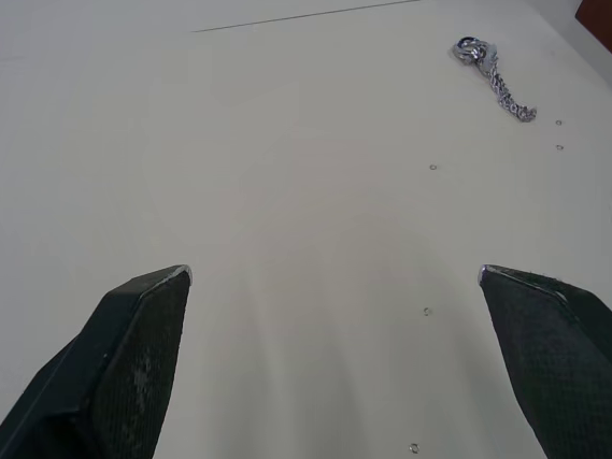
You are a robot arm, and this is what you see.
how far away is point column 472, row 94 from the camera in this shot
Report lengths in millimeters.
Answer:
245 millimeters
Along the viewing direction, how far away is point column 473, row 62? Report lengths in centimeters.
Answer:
26.1 centimeters
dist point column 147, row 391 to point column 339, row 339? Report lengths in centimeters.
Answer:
9.9 centimeters
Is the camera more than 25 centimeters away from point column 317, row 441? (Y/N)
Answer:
N
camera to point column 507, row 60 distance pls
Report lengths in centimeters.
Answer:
26.3 centimeters
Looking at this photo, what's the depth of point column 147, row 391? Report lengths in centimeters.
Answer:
7.1 centimeters
